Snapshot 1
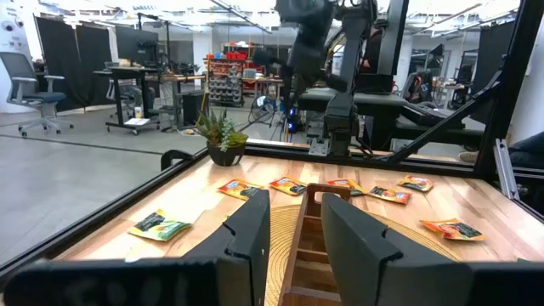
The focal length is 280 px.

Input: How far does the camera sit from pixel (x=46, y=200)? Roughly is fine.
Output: 1.9 m
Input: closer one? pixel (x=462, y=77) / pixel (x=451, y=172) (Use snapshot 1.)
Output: pixel (x=451, y=172)
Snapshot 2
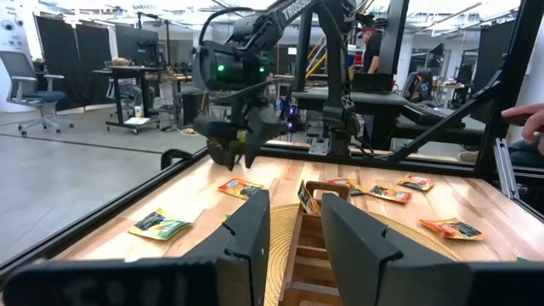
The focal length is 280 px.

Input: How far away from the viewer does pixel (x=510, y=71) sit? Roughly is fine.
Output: 0.6 m
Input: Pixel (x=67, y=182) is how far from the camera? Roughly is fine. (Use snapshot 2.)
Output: 2.1 m
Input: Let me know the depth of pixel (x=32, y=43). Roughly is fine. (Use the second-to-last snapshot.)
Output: 3.6 m
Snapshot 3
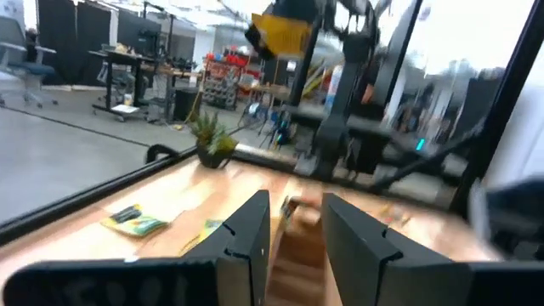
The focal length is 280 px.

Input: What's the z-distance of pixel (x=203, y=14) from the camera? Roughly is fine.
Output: 4.1 m
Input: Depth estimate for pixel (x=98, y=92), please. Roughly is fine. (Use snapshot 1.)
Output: 4.3 m
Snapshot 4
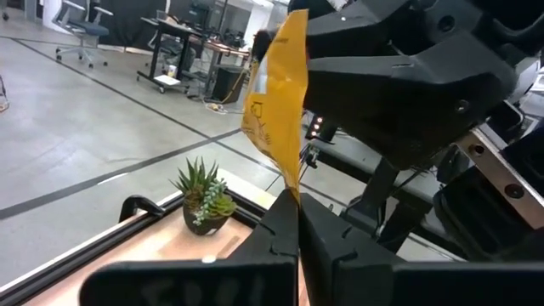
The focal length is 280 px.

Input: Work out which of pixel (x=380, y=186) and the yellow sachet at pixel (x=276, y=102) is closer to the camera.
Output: the yellow sachet at pixel (x=276, y=102)
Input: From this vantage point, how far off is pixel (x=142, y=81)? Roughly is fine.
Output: 4.3 m
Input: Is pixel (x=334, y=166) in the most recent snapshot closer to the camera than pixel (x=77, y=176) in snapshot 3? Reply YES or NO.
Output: YES
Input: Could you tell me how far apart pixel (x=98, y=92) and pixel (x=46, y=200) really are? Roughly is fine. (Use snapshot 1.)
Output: 3.0 m
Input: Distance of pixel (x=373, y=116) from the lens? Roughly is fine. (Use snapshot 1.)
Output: 1.2 m
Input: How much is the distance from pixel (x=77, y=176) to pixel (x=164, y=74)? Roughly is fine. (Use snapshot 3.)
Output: 2.6 m
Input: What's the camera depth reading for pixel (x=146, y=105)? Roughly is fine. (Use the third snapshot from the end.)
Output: 4.0 m
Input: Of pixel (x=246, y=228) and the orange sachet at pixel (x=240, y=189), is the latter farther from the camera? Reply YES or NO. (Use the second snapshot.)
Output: YES
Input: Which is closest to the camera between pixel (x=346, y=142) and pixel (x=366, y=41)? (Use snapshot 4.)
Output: pixel (x=366, y=41)
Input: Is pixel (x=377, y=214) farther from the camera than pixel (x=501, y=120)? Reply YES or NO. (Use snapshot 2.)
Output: NO
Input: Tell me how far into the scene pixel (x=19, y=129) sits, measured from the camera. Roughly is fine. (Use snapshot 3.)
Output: 2.4 m
